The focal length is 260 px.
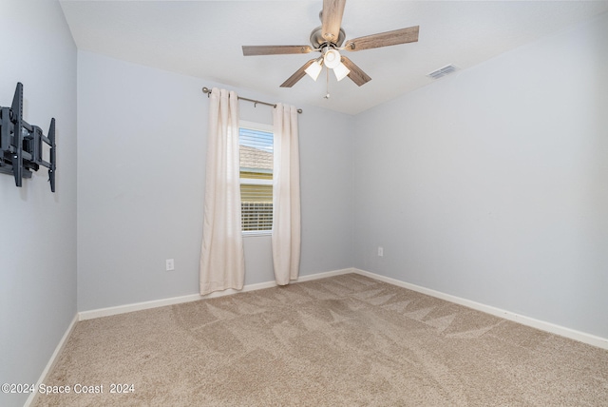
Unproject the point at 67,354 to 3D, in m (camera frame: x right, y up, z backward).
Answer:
(-1.65, -1.05, -1.84)

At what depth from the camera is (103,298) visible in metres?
2.48

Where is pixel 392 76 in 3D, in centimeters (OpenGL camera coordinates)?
(97, 139, -290)

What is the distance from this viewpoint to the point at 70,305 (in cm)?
216

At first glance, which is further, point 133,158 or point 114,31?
point 133,158

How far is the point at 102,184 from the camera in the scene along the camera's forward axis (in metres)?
2.49

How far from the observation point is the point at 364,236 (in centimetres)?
394

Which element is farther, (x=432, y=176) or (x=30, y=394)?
(x=432, y=176)

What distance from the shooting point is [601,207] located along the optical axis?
1.96 metres

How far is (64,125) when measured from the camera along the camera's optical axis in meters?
2.01

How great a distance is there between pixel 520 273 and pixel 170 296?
3377 millimetres

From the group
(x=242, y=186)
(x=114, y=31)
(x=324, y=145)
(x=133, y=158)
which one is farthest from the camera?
(x=324, y=145)

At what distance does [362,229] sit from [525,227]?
1.98 m

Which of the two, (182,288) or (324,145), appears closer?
(182,288)

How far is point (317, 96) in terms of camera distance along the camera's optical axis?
3.41 meters

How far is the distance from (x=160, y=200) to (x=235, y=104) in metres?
1.35

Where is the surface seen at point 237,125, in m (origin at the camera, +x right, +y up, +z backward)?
(-0.77, 0.90, -3.07)

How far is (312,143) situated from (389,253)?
1.85 meters

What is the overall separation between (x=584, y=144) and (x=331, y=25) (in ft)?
7.00

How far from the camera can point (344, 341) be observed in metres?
2.02

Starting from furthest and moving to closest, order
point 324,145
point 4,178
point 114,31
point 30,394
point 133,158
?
point 324,145 > point 133,158 > point 114,31 > point 30,394 > point 4,178

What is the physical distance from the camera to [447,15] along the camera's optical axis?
77.4 inches

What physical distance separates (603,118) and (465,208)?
3.88ft
